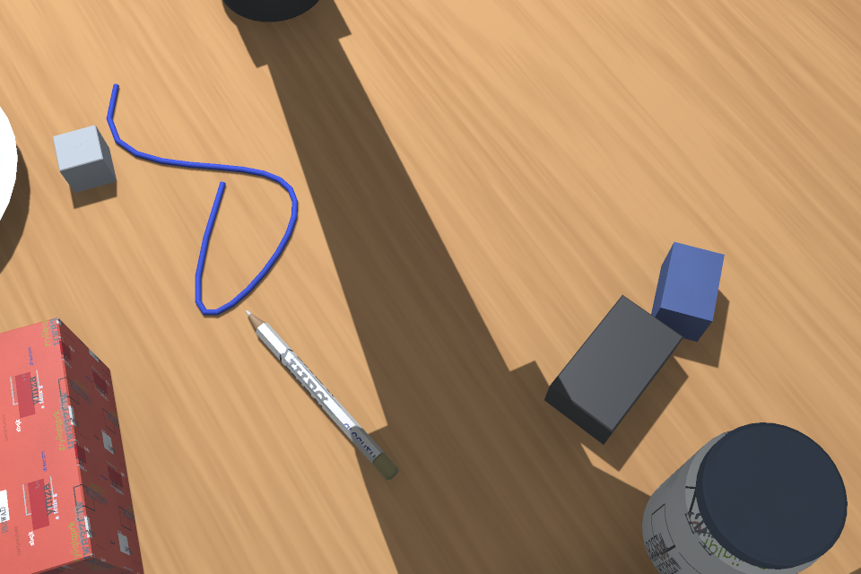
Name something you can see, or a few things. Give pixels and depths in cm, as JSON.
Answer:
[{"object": "pencil", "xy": [325, 398], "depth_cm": 48.8}, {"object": "cube", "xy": [84, 159], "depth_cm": 53.4}]

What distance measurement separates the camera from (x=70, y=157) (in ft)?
1.752

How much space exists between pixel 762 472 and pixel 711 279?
6.00 inches

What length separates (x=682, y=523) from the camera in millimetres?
390

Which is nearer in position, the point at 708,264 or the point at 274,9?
the point at 708,264

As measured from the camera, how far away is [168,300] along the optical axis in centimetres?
52.3

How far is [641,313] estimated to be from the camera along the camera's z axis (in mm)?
489

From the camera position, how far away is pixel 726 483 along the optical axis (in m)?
0.364

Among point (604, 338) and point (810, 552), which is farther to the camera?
point (604, 338)

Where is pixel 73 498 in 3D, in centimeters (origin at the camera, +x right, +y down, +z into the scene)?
(-16.1, 9.5, 39.7)

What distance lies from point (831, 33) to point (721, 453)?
0.374m

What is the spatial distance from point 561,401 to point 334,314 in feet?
0.468

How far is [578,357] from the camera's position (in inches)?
18.82

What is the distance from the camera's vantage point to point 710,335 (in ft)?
1.681

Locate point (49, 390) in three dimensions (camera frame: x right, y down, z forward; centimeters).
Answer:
(-18.1, 4.9, 41.8)

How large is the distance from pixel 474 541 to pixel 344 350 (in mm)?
130

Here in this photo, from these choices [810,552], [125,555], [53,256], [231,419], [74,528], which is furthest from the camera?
[53,256]

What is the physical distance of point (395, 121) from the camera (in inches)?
22.69
